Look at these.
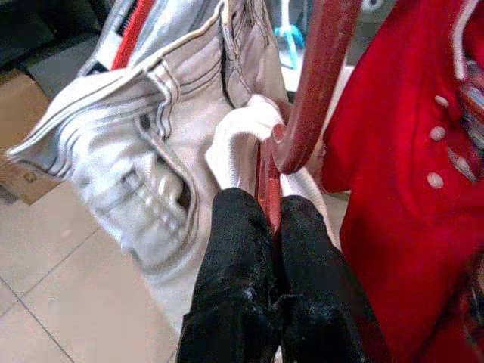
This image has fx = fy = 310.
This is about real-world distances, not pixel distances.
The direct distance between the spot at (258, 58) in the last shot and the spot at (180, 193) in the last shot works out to 14 cm.
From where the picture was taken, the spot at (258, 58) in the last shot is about 25 cm away.
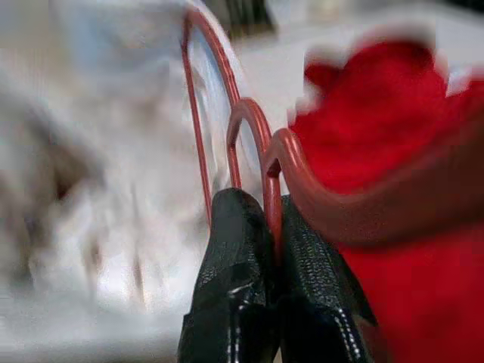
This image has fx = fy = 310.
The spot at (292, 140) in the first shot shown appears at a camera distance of 6 cm.
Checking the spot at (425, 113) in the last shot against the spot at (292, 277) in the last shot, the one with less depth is the spot at (292, 277) in the last shot.
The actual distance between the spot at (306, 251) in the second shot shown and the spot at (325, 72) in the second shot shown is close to 31 cm.
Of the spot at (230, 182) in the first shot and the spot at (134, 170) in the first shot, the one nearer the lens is the spot at (230, 182) in the first shot.
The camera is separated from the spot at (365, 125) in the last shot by 30 cm.
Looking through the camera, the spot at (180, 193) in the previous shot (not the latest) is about 17 cm away.
